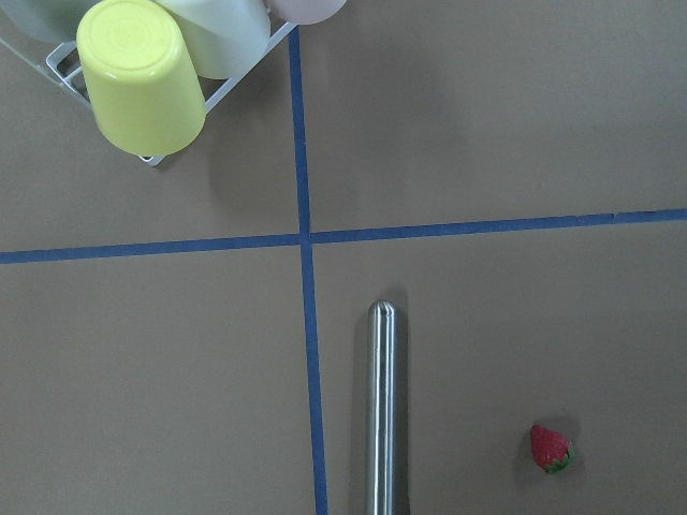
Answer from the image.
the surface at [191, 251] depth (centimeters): 43.0
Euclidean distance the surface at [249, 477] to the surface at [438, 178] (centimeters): 30.0
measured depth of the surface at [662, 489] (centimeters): 41.1
